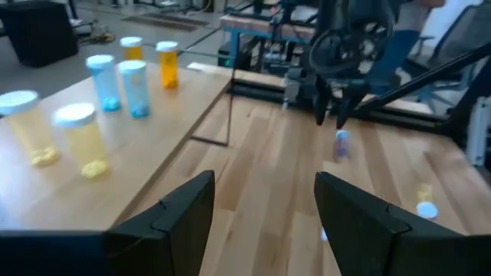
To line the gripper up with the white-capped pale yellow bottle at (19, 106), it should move 18.7 cm to the left and 1.4 cm up.
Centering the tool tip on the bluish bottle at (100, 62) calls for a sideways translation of 17.4 cm to the left.
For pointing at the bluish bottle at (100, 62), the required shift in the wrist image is up.
